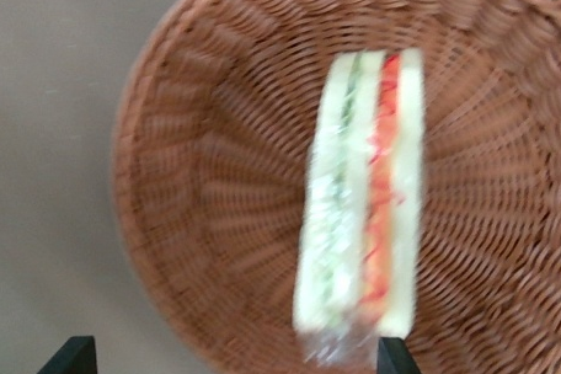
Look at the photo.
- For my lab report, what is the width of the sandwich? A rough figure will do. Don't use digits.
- Fifty-two millimetres
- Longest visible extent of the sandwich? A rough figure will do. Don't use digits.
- One hundred fifty-four millimetres
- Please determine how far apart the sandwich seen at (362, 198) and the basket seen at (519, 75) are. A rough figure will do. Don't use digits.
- One hundred twenty-four millimetres
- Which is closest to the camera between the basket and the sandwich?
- The sandwich
